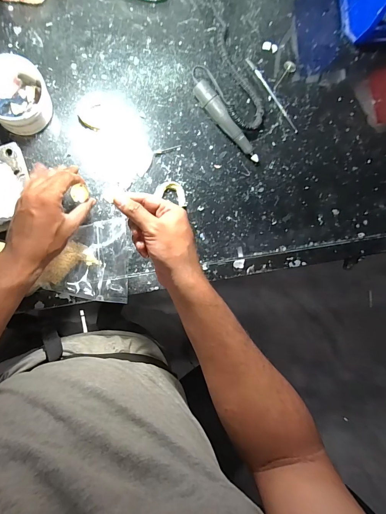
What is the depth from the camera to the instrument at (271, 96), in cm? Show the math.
Edges: (246, 58), (297, 129)
Physical size across the view: about 16.2 cm
Apparent size = sqrt((297 - 246)^2 + (129 - 58)^2) = 87 px
Focal length: about 290 px
Distance from the camera = focal length * physical size / apparent size = 290 * 16.2 / 87 = 54.0 cm
